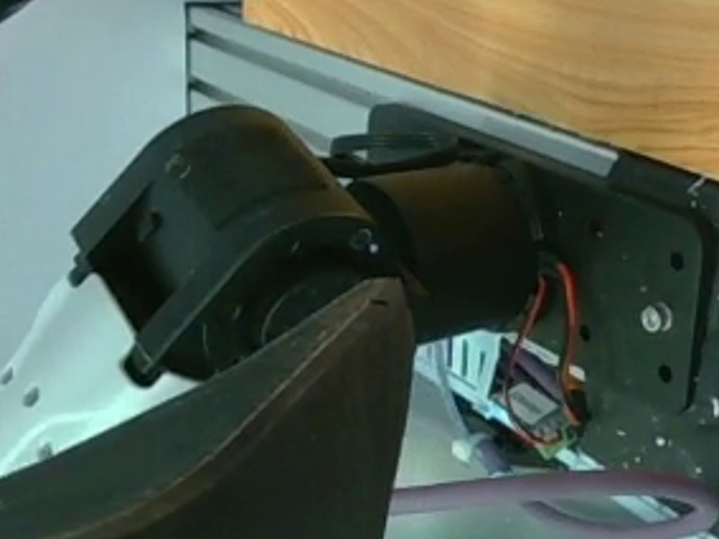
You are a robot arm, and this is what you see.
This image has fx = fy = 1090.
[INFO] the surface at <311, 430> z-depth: 11 cm
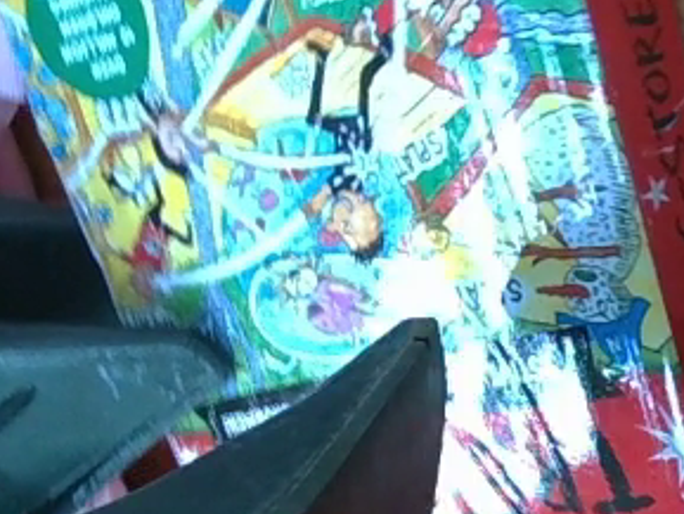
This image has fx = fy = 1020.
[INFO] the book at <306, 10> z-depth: 16 cm
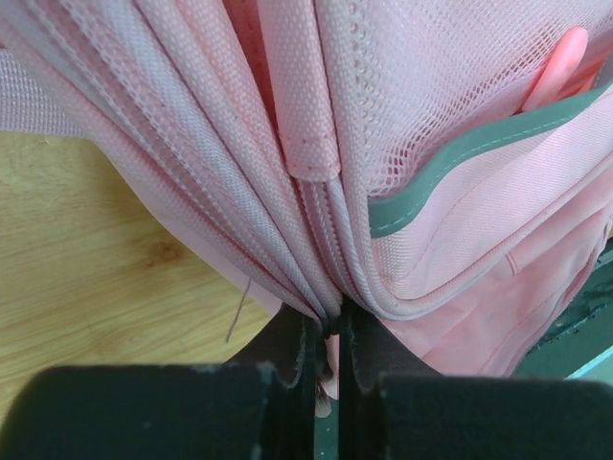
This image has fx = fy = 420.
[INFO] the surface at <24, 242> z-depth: 17 cm
